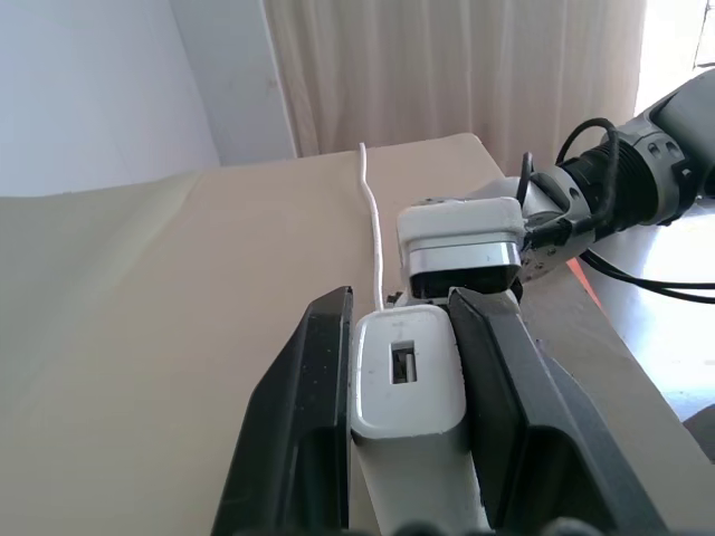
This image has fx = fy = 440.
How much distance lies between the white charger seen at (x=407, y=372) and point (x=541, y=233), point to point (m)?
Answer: 0.126 meters
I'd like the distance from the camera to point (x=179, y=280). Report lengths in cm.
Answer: 40.5 centimeters
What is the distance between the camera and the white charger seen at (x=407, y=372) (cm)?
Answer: 8.0 centimeters
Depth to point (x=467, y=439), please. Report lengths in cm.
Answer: 7.2 centimeters
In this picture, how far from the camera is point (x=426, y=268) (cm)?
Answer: 16.0 centimeters
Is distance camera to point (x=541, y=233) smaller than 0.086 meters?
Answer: no
